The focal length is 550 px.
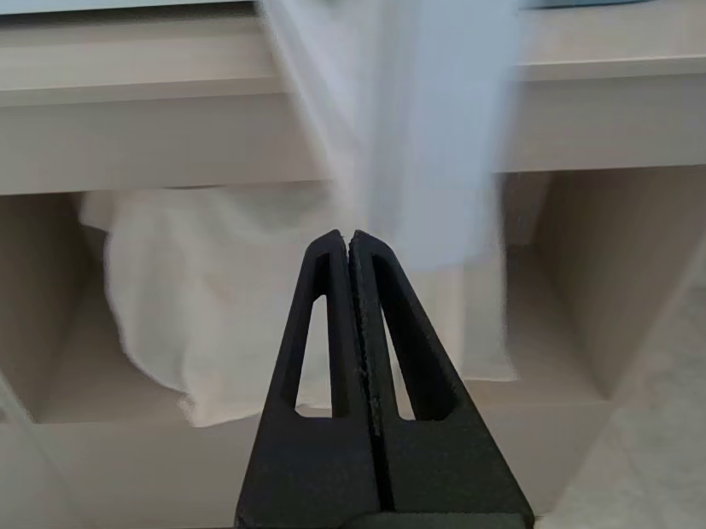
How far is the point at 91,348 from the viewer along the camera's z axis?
2.734 ft

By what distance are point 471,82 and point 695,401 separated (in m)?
1.347

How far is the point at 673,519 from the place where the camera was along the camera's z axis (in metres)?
1.095

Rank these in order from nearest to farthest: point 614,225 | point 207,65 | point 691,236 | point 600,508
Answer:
point 207,65
point 691,236
point 614,225
point 600,508

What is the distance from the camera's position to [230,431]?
78.1 cm

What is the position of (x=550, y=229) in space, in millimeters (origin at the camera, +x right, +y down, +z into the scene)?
(323, -58, 958)

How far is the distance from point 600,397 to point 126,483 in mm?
733

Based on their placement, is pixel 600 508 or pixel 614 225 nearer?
pixel 614 225

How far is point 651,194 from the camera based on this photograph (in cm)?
68.8

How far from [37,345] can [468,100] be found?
0.768 meters

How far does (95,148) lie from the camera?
0.465 m

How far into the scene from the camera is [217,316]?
28.63 inches

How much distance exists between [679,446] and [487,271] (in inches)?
30.09

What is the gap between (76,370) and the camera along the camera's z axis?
804 mm

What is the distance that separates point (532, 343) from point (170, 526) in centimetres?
71.2

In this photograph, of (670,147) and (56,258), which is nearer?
(670,147)

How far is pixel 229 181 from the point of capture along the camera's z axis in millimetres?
505

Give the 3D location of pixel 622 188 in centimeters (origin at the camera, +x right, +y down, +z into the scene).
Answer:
(34.2, -9.7, 74.8)

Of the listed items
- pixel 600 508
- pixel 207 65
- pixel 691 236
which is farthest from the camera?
pixel 600 508

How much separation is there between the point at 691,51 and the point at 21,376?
32.34 inches

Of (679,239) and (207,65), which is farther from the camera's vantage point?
(679,239)

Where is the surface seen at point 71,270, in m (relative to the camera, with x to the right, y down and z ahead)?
(-0.465, 0.009, 0.882)

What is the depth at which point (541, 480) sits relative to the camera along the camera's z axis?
0.955 meters
